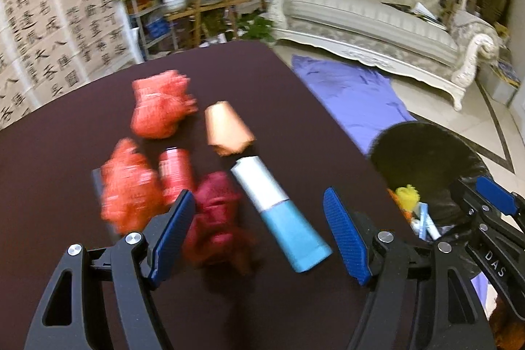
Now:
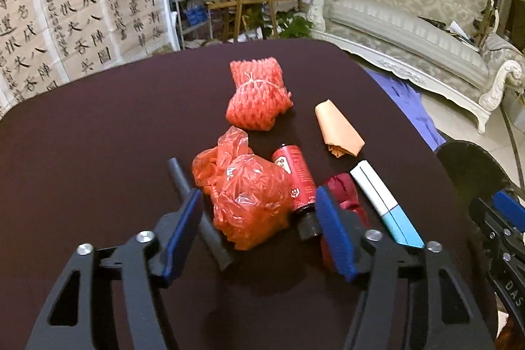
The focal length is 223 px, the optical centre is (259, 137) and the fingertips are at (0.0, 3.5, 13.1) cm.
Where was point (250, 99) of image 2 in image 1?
[146, 112]
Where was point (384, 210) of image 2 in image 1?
[268, 205]
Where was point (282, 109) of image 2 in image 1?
[178, 116]
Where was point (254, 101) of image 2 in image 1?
[149, 113]
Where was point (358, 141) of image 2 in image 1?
[244, 139]
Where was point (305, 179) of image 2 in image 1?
[178, 179]
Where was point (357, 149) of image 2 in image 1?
[241, 146]
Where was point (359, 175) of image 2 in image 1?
[241, 171]
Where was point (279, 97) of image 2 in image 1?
[170, 106]
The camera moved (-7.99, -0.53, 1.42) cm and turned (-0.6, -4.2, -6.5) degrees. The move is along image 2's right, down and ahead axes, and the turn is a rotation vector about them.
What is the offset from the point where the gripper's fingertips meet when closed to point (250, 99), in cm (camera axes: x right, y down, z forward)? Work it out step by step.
In image 1: (146, 112)
Lens distortion: too large to triangulate
Estimated depth ≈ 17.7 cm
Right of the camera = (x - centre x) × depth / focal length = (250 - 259) × 17.7 / 223 = -0.7 cm
Down from the camera = (y - centre y) × depth / focal length = (99 - 137) × 17.7 / 223 = -3.0 cm
From the fingertips = (right, down, depth) - fingertips = (-0.7, -3.0, 17.7) - (0.0, 3.5, 13.1) = (-0.7, -6.5, 4.6) cm
Would closing now pinch that exact spot? no
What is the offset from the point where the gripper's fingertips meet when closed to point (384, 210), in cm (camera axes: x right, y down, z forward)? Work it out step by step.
In image 1: (268, 205)
Lens distortion: too large to triangulate
Estimated depth ≈ 13.6 cm
Right of the camera ≈ 9.0 cm
Down from the camera ≈ 5.2 cm
From the fingertips = (right, down, depth) - fingertips = (9.0, 5.2, 13.6) - (0.0, 3.5, 13.1) = (9.0, 1.7, 0.5) cm
Would closing now pinch that exact spot? no
